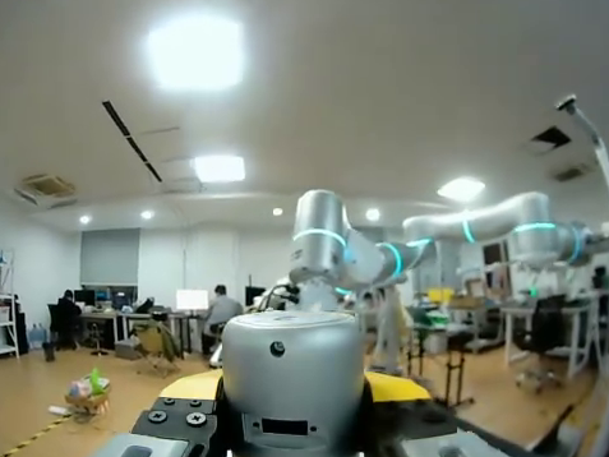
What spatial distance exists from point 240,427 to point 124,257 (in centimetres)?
551.3

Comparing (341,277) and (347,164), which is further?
(347,164)

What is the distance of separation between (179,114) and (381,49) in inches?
68.13

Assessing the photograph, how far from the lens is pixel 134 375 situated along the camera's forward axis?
2615mm

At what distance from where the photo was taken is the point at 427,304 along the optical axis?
4491mm

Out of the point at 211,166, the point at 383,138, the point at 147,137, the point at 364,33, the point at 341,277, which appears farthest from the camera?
the point at 211,166

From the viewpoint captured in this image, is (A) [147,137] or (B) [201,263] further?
(B) [201,263]

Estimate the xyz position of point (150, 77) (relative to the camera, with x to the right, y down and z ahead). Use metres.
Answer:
(-1.130, -1.173, 1.553)

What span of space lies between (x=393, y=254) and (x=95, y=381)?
2592mm

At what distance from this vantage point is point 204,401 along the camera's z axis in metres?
0.07

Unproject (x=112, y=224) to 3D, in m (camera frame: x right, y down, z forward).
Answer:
(-3.711, -0.193, 4.321)

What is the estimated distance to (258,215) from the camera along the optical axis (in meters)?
4.75

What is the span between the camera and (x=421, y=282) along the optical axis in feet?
14.92

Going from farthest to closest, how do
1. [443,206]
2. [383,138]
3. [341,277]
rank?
[443,206] > [383,138] > [341,277]

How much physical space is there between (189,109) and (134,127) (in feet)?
2.01

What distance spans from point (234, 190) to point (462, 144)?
3156 mm

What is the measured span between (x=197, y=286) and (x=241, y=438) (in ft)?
15.99

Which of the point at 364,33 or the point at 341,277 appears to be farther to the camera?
the point at 364,33

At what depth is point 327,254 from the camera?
0.45 m

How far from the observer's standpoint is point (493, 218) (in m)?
0.59

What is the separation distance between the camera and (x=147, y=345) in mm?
2923

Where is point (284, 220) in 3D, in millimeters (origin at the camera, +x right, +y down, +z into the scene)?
(-380, -156, 5055)

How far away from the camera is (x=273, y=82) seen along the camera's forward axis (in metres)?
1.88
